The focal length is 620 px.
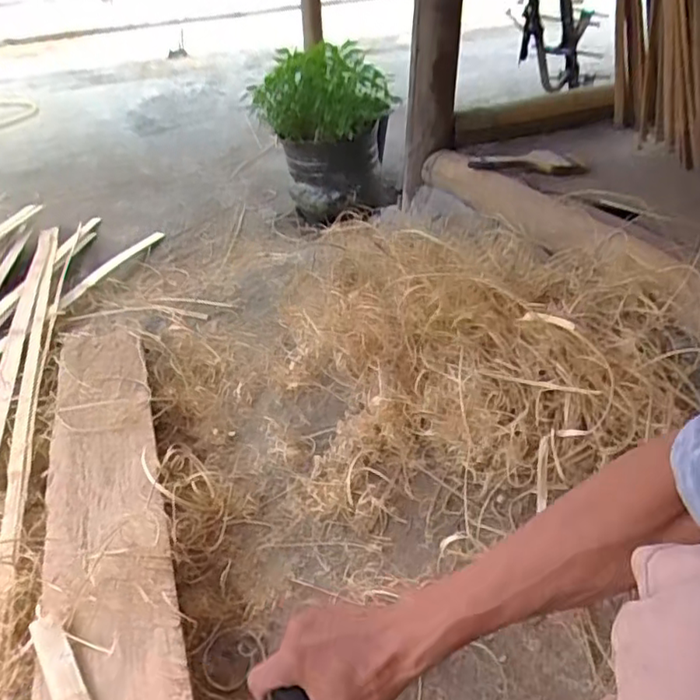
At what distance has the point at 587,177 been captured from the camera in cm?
111.8

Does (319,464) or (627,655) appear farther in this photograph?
(319,464)

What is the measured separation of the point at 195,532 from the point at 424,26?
2.853 ft

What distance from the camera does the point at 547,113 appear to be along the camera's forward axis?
4.278 ft

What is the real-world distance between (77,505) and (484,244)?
2.234 feet

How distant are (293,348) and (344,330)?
0.118m

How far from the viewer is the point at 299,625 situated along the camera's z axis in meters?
0.460

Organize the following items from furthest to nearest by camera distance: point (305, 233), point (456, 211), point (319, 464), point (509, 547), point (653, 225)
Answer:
1. point (305, 233)
2. point (456, 211)
3. point (653, 225)
4. point (319, 464)
5. point (509, 547)

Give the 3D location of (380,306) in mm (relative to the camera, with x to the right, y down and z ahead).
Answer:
(46, -66, 933)

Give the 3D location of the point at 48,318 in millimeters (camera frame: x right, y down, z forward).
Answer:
(-526, -55, 1077)

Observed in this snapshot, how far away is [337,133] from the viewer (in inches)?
51.37

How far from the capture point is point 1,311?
3.683 ft

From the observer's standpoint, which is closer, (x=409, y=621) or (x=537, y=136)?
(x=409, y=621)

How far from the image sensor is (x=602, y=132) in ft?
4.517

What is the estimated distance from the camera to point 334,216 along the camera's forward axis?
1459 mm

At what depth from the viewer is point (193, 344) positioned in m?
1.027

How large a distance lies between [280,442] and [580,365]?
0.380 metres

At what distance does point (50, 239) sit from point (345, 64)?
2.518 feet

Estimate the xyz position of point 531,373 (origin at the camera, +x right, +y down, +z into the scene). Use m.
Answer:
(0.232, 0.030, 0.789)

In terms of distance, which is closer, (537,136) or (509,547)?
(509,547)

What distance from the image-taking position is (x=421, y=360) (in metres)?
0.896

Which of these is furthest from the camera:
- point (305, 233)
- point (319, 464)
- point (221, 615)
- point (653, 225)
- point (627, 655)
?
point (305, 233)

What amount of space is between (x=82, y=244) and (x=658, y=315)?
114.4 cm
